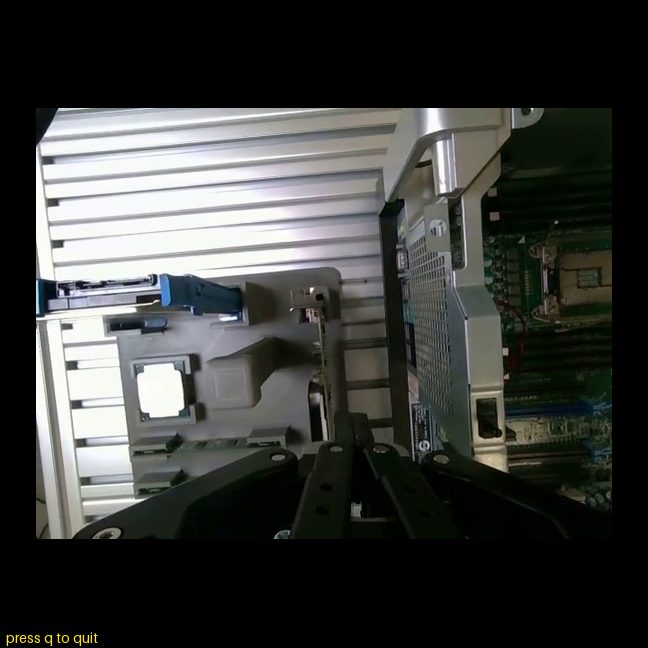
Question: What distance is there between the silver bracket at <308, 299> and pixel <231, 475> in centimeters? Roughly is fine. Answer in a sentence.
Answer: The 3D distance between the silver bracket at <308, 299> and pixel <231, 475> comes to 14 cm.

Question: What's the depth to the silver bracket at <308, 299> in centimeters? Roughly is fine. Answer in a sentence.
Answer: From where the picture was taken, the silver bracket at <308, 299> is about 22 cm away.

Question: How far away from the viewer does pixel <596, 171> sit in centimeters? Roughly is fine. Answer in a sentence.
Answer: The depth of pixel <596, 171> is 30 cm.

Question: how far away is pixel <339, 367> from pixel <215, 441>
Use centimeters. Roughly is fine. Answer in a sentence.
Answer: From pixel <215, 441> to pixel <339, 367> it is 14 cm.

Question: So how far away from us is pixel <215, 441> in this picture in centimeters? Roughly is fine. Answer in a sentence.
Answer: From the viewpoint of this photo, pixel <215, 441> is 34 cm away.

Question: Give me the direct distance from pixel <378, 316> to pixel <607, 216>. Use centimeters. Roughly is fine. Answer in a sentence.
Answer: Measured in 3D, the distance from pixel <378, 316> to pixel <607, 216> is 22 cm.

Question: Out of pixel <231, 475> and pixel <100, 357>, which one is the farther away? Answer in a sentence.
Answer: For pixel <231, 475> versus pixel <100, 357>, the deeper object is pixel <100, 357>.

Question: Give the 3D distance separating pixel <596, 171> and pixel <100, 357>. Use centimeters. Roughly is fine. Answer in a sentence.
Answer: A straight line from pixel <596, 171> to pixel <100, 357> would be 49 cm long.

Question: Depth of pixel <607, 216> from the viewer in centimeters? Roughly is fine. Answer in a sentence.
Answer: Pixel <607, 216> is at a depth of 31 cm.

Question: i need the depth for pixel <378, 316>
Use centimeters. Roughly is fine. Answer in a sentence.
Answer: The z-distance from the camera to pixel <378, 316> is 34 cm.

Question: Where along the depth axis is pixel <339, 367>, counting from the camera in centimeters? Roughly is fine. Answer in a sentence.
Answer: Pixel <339, 367> has a depth from the camera of 34 cm.

